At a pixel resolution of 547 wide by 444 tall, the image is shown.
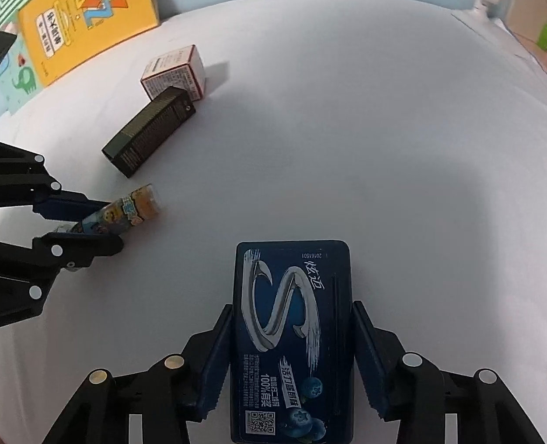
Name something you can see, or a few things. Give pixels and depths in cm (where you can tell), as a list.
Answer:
- dark blue gum box (291, 335): 9.5 cm
- yellow book (87, 12)
- green picture card (18, 77)

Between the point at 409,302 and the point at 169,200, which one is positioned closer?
the point at 409,302

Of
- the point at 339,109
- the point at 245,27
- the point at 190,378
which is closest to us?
the point at 190,378

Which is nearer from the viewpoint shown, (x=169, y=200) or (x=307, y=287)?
(x=307, y=287)

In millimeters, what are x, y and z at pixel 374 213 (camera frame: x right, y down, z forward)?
(56, -5, 142)

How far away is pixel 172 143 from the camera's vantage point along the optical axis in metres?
0.190

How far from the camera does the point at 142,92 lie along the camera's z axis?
0.238 m

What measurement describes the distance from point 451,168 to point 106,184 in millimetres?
254

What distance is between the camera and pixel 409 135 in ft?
0.538

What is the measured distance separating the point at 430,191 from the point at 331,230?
6.8 centimetres

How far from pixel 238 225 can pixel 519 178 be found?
20.9cm

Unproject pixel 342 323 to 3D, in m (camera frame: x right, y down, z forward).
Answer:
(0.026, 0.039, 0.095)

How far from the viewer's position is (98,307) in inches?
5.47

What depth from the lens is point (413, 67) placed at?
202 mm

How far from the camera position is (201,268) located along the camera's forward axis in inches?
5.56

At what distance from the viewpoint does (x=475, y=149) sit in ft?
0.502

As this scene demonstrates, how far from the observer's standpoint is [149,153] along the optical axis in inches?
7.27

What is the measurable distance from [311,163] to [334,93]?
7.6 cm
